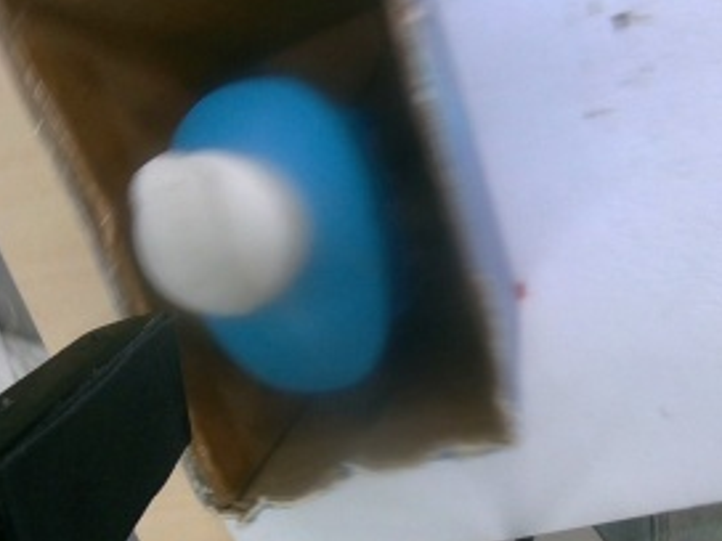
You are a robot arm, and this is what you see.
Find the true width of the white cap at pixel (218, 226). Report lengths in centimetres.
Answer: roughly 3.4 cm
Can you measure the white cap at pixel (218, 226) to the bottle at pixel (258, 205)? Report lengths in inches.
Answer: approx 0.3 in
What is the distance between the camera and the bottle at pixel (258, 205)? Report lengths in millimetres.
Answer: The bottle at pixel (258, 205) sits about 111 mm away.
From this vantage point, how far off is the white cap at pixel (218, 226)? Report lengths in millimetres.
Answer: 109 mm.
